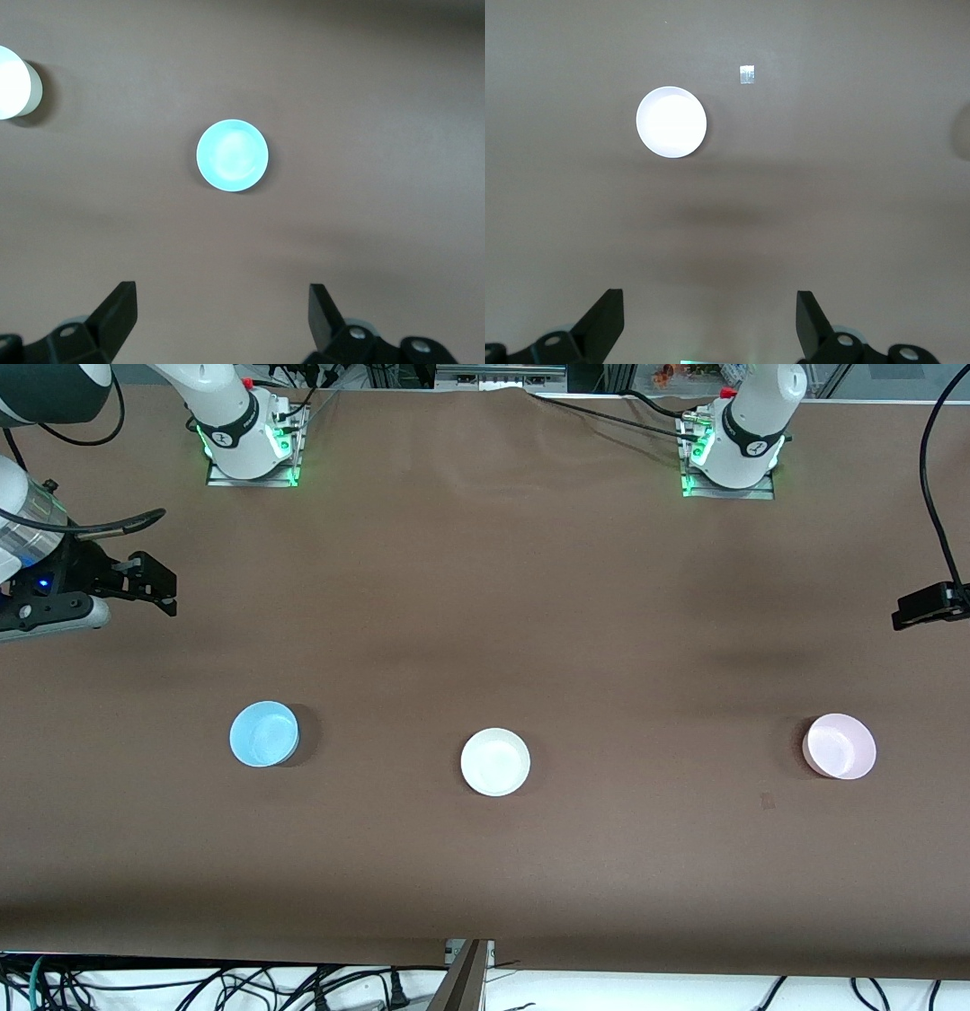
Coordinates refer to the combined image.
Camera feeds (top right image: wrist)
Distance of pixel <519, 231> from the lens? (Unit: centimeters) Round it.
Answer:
Roughly 61 centimeters
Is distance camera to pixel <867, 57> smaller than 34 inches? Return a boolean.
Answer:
True
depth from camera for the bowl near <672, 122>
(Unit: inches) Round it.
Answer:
Roughly 21 inches
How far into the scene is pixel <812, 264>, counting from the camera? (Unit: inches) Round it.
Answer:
Roughly 24 inches
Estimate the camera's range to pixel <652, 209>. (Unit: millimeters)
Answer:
Roughly 591 millimeters
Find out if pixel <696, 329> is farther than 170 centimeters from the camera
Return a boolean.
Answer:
False
